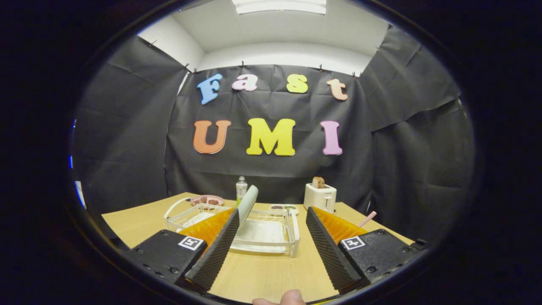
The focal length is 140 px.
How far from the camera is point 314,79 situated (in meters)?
1.058

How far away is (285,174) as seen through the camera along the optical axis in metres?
0.985

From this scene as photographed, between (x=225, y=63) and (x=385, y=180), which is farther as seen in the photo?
(x=225, y=63)

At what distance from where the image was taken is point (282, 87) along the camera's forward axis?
105.6cm

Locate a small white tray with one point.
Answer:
(285, 207)

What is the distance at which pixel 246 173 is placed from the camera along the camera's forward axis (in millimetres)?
993

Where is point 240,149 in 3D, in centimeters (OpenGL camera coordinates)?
(-26.5, 5.1, -101.7)

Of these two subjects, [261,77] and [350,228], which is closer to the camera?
[350,228]

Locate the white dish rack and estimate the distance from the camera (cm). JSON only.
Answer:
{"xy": [271, 245], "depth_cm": 27.9}

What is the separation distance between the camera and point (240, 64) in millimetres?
1088

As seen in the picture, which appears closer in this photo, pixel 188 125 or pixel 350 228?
pixel 350 228

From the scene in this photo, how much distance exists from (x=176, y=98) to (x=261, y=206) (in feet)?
4.500

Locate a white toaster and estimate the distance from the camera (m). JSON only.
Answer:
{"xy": [320, 196], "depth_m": 0.632}

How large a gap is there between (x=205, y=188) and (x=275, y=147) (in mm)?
676

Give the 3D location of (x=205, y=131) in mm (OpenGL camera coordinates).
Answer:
(-583, 236, -1025)

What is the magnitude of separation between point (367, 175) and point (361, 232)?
108.8 cm

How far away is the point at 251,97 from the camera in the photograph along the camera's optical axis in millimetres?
1052

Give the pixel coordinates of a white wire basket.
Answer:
[183, 214]

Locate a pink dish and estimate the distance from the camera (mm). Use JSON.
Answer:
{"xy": [208, 198], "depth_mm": 793}

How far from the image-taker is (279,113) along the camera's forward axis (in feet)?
3.418

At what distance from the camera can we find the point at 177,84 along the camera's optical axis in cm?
91.1

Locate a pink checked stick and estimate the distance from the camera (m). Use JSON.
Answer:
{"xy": [367, 218], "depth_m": 0.249}

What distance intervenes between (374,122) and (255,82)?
1116mm
